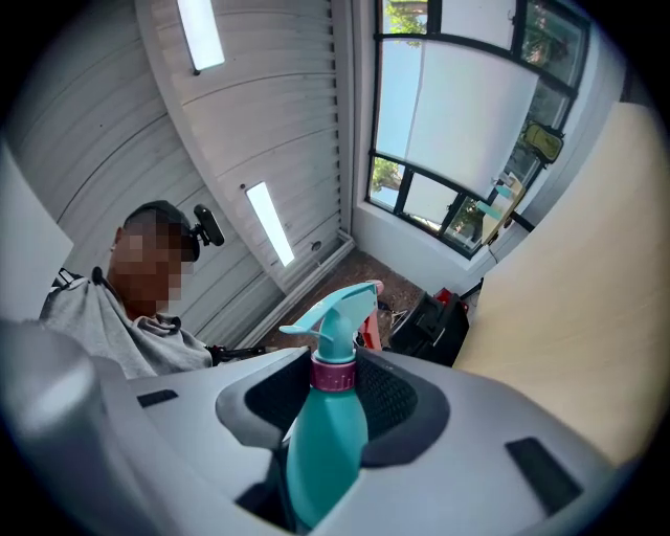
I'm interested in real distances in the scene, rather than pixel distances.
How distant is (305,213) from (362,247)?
1668 mm

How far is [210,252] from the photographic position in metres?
1.554

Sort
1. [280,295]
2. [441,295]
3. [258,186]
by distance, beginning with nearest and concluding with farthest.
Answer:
[258,186], [441,295], [280,295]

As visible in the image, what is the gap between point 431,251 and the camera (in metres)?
2.335

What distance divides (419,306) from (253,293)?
2445mm

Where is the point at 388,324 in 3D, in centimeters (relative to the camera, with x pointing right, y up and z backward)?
(100.1, -92.5, -271.9)

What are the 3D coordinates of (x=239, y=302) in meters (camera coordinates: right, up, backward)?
(-1.448, -0.446, -2.213)

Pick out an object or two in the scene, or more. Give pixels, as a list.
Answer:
- pink collar (335, 373)

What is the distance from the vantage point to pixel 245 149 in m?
1.185

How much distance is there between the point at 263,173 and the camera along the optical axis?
1.495m

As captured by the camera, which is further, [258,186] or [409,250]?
[409,250]

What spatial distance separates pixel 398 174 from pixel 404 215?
0.698 m

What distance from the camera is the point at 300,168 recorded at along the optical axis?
1814 mm

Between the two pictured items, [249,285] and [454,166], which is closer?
[454,166]

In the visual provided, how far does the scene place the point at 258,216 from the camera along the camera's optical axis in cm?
142.2

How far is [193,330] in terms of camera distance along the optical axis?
182.2cm

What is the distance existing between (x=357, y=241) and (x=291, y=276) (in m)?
1.657

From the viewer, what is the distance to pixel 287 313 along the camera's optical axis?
3.027 m
